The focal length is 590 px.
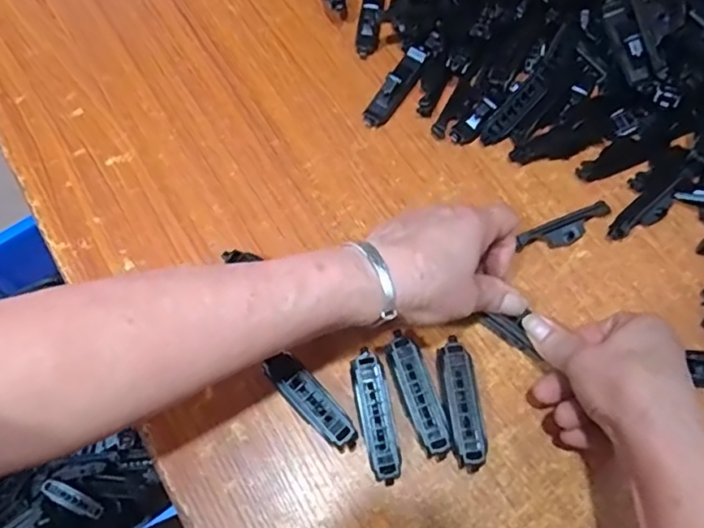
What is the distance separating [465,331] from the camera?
0.412m

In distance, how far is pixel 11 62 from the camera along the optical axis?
49.3 centimetres

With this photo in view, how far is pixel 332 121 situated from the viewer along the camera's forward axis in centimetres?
48.0

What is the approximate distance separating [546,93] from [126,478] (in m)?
0.623

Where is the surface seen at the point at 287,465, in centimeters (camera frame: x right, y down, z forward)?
(-4.1, 12.9, 37.7)

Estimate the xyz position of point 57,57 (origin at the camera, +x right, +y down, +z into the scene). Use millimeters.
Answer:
(-249, -175, 499)

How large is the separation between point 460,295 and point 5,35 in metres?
0.448

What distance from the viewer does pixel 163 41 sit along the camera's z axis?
1.659 feet

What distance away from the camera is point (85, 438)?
0.268 meters

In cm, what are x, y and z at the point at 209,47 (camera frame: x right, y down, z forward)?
(-12.3, -18.7, 50.8)

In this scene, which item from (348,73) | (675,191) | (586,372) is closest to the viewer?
(586,372)

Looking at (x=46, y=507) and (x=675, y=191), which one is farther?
(x=46, y=507)

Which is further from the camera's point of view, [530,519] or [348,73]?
[348,73]

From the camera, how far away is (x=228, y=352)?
0.942 ft

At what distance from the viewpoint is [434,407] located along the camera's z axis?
1.223ft

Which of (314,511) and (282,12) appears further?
(282,12)

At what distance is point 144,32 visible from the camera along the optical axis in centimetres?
50.7

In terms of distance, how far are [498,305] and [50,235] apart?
32.6 centimetres

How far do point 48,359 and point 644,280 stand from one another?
1.276 ft

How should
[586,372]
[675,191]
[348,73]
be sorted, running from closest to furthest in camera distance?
1. [586,372]
2. [675,191]
3. [348,73]

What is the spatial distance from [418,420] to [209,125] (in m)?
0.281

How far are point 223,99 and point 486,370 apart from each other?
0.298 metres

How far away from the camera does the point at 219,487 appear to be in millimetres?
370
